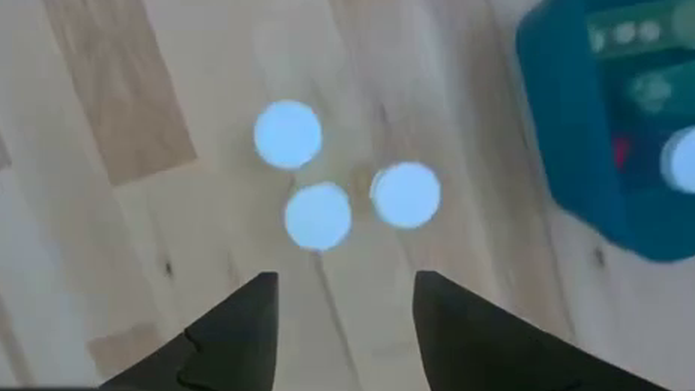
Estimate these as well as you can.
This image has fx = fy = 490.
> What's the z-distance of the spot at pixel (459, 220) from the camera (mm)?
I'd estimate 266 millimetres.
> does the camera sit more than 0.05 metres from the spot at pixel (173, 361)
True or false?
True.
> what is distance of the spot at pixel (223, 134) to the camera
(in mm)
Maybe 244 millimetres.
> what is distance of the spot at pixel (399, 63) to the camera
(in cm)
25 centimetres or so.
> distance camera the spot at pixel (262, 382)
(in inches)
3 inches from the camera.
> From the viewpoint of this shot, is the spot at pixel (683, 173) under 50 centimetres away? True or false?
True.
